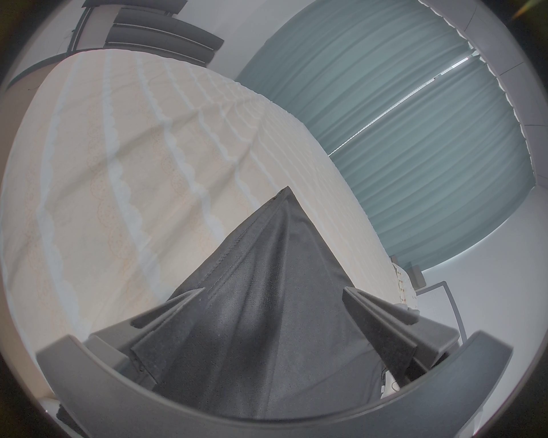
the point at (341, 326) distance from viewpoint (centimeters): 21
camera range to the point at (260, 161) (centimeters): 28
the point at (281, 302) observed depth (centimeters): 15
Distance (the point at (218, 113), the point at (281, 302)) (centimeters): 36
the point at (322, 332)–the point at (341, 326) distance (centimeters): 6
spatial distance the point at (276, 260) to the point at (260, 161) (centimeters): 20
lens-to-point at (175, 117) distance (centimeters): 17
